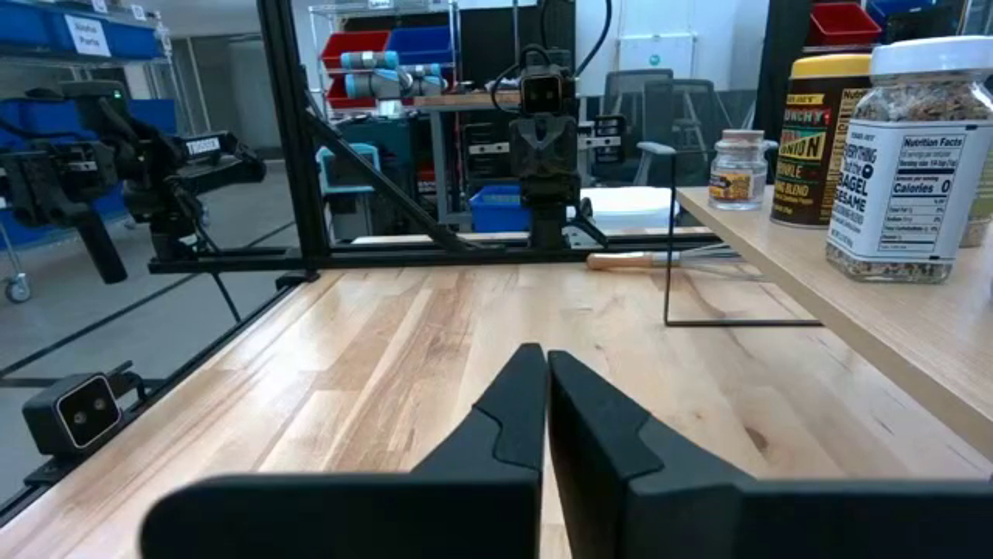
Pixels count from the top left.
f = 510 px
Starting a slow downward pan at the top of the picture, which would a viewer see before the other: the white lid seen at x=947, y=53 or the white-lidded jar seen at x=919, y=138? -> the white lid
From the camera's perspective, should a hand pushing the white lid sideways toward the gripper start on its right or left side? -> right
